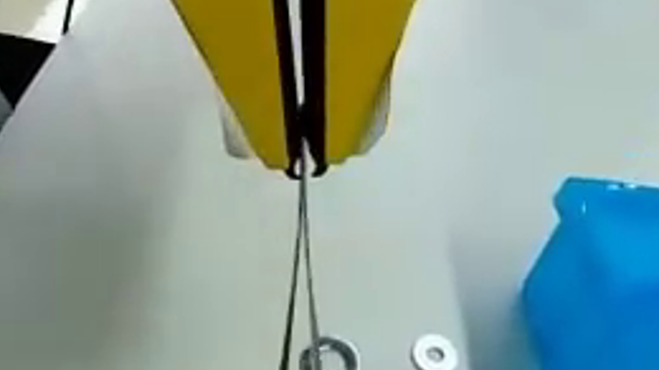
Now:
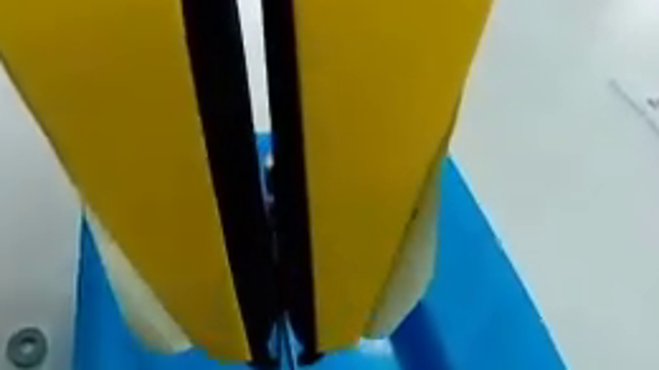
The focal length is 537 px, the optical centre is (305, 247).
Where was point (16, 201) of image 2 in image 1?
[365, 187]
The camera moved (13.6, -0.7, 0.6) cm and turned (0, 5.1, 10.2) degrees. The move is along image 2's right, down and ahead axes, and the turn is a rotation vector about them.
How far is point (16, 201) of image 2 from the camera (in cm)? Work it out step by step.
Same point in image 1: (365, 187)
Lens distortion: too large to triangulate
Estimated depth ≈ 22.5 cm
